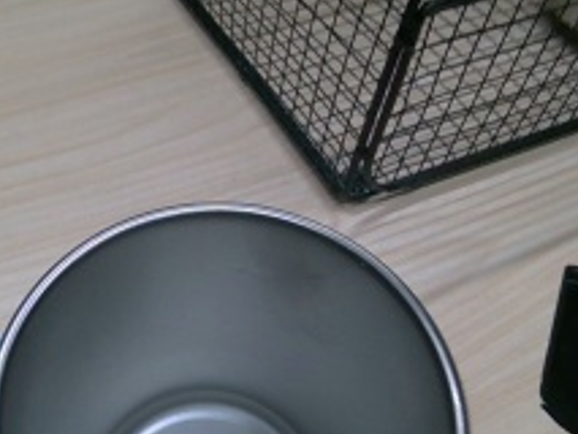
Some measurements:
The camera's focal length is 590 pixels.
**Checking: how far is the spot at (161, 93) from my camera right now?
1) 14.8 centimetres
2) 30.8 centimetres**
2

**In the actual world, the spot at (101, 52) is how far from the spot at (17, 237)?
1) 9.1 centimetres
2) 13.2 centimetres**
2

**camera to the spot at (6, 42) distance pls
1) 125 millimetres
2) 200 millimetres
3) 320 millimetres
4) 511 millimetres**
3

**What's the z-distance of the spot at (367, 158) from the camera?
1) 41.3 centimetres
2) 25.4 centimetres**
2

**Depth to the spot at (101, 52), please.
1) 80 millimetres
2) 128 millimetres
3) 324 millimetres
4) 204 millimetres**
3

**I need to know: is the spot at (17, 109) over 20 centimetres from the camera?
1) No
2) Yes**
2

